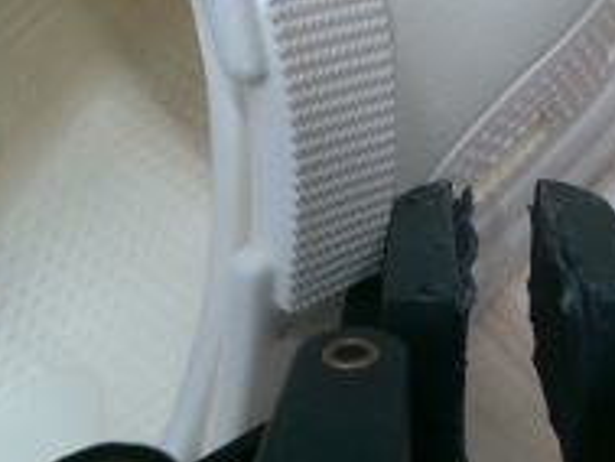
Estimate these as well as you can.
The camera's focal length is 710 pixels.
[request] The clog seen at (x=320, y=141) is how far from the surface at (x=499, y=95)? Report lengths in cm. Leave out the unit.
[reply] 3.3
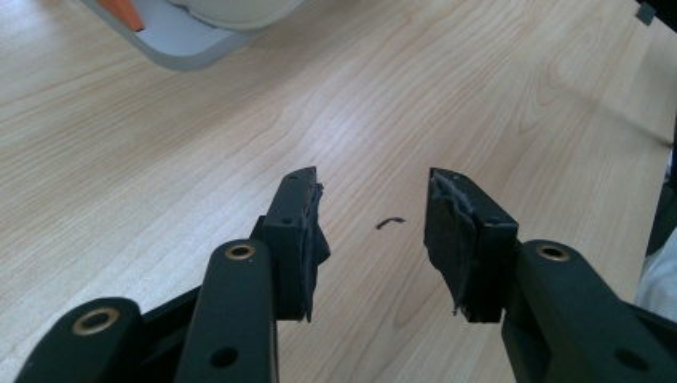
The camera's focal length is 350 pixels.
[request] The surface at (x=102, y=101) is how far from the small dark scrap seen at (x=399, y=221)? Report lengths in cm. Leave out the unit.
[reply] 17.7
